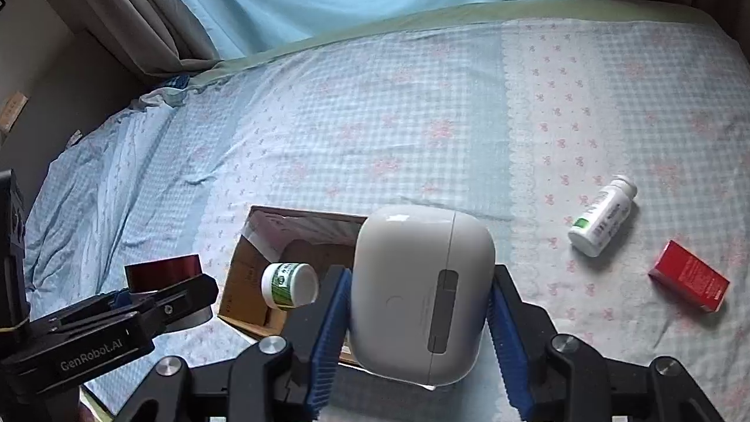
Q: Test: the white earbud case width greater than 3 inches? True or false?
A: False
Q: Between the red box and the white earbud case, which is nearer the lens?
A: The white earbud case
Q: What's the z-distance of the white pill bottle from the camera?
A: 14.8 inches
